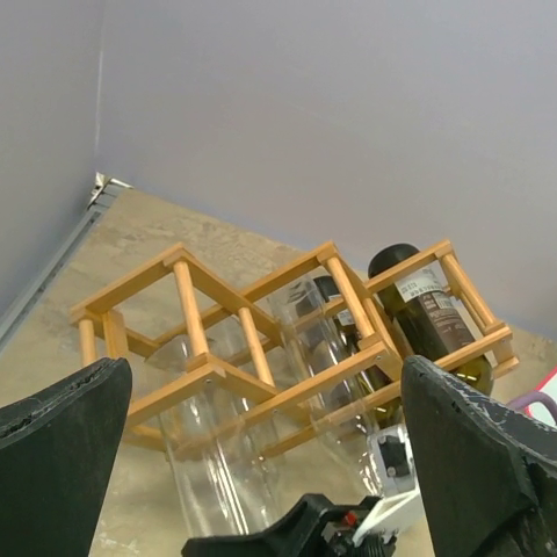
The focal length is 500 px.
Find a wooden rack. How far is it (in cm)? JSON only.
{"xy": [96, 318], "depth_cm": 44.8}
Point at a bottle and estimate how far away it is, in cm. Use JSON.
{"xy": [414, 298], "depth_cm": 57.3}
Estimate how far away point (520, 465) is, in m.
0.08
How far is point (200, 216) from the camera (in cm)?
82.5
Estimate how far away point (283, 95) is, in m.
0.68
